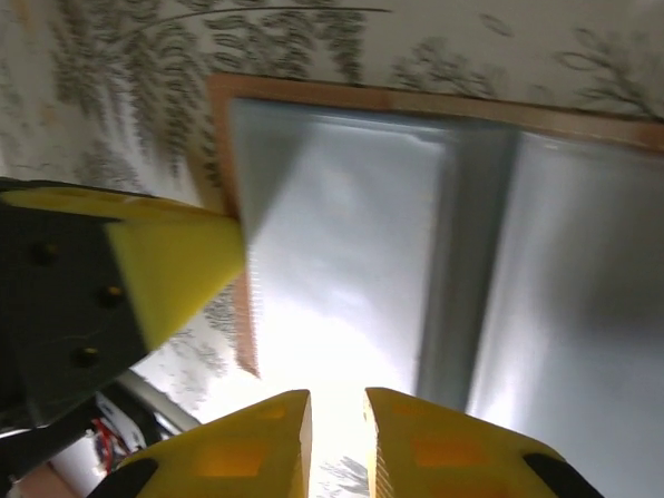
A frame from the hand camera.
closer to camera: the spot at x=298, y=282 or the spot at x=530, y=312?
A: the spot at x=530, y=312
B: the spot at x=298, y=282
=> A
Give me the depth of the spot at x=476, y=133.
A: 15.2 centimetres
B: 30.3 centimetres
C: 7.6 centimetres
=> C
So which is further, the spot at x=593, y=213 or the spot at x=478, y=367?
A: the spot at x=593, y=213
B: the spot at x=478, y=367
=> B
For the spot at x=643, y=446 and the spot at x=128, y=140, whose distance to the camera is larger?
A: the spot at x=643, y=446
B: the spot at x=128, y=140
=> B
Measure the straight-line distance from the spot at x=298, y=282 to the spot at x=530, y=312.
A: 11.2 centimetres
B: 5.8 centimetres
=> B
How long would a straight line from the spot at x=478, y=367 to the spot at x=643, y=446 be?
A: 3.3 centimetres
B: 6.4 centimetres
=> A
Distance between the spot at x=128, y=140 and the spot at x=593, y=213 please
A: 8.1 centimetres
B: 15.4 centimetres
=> B
